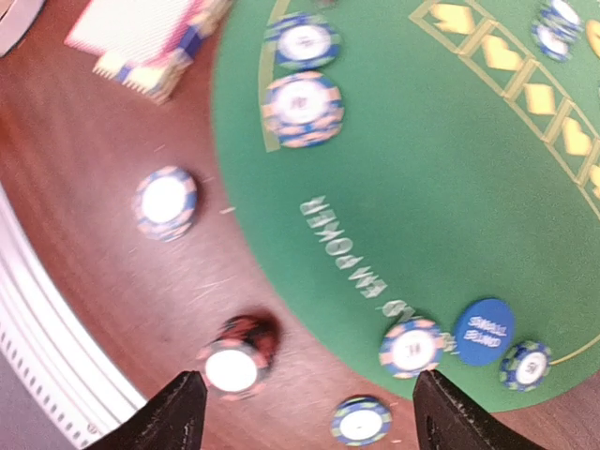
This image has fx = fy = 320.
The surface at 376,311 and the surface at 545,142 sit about 17.7 centimeters from each other.
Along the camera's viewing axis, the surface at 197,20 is 17.7 centimeters out.
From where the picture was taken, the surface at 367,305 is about 19.1 centimeters away.
